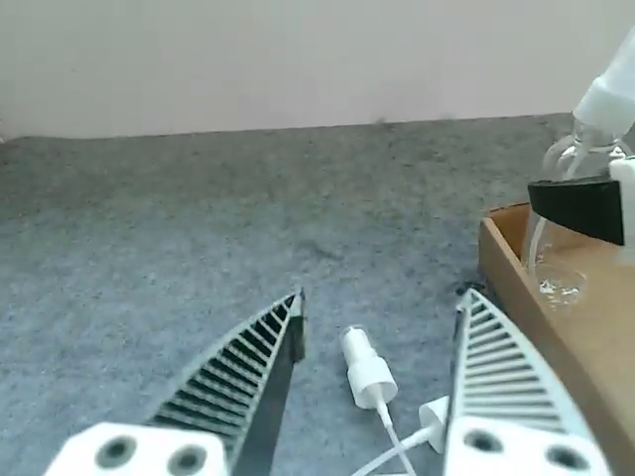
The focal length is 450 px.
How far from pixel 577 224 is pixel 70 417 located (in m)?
0.28

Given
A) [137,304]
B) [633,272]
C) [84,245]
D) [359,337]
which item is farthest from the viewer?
[84,245]

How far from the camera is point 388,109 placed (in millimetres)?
449

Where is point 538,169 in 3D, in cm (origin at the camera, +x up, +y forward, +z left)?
(5.5, 36.7, -18.0)

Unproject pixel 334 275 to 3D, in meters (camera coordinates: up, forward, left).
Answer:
(-0.027, 0.308, -0.012)

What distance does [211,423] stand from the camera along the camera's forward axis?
0.09 meters

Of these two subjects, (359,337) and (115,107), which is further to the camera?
(115,107)

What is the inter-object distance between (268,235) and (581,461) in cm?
29.3

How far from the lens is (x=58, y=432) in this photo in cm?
24.7

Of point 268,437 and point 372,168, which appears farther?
point 372,168

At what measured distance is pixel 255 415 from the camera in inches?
3.57

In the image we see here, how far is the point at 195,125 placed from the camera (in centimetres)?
49.3

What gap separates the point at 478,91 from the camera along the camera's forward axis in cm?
42.5

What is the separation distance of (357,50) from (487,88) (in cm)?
12.7

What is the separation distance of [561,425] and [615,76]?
172mm

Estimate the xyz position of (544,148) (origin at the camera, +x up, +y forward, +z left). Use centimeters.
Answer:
(7.6, 38.8, -19.5)

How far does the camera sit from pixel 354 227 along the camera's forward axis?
342 mm

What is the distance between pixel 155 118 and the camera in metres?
0.49

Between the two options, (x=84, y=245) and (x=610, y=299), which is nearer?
(x=610, y=299)

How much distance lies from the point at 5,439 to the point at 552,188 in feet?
1.02

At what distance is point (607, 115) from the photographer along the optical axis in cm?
19.6

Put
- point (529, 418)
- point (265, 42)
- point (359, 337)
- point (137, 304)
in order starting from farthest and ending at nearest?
point (265, 42)
point (137, 304)
point (359, 337)
point (529, 418)

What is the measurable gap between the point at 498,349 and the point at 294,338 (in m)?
0.05
